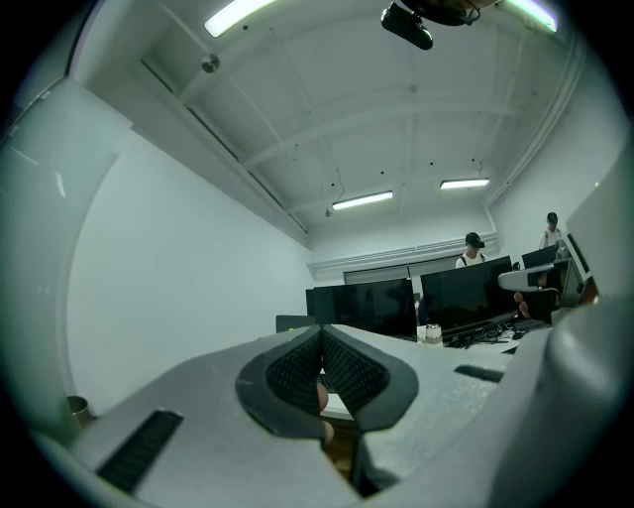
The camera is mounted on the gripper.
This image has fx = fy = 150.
Question: Compare the depth of the monitors at (x=362, y=310) and the point at (x=227, y=250). Which is farther? If something is missing from the image, reply null.
Answer: The point at (x=227, y=250)

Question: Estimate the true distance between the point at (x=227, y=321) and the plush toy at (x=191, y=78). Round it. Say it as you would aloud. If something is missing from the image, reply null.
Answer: null

